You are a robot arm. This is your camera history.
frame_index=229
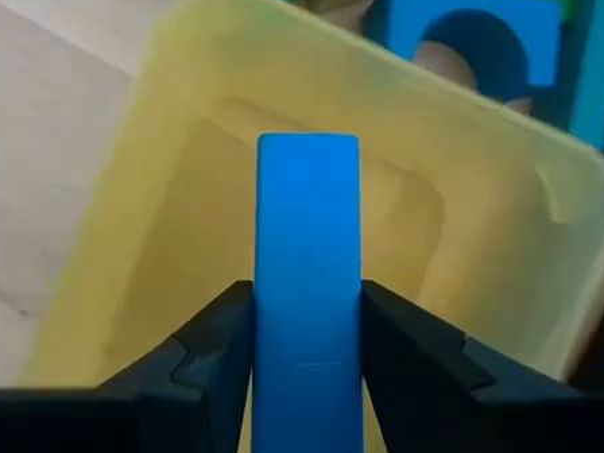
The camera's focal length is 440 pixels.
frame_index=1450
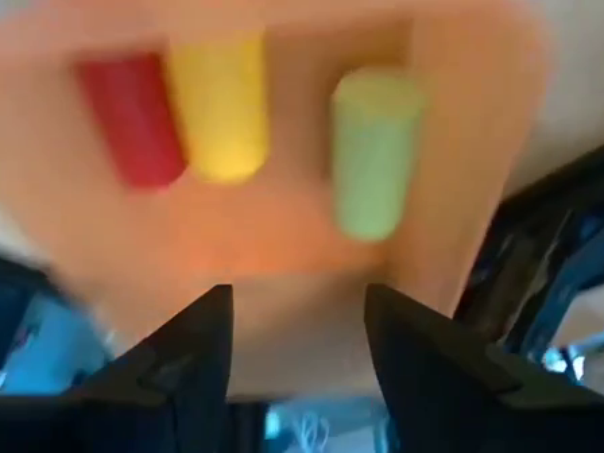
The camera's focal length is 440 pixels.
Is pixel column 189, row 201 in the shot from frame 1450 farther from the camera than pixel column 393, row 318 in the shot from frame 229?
Yes.
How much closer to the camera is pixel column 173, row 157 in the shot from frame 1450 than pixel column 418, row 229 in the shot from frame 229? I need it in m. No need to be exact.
0.04 meters.
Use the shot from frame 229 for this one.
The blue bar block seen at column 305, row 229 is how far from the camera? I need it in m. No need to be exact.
0.10 meters.
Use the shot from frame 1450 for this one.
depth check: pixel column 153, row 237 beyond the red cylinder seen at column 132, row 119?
Yes.
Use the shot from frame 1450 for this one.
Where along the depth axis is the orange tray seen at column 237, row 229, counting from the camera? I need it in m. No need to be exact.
0.21 meters.
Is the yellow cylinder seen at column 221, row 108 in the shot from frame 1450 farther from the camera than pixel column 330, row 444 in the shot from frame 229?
Yes.
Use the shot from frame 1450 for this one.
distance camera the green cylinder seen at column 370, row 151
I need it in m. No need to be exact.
0.14 meters.
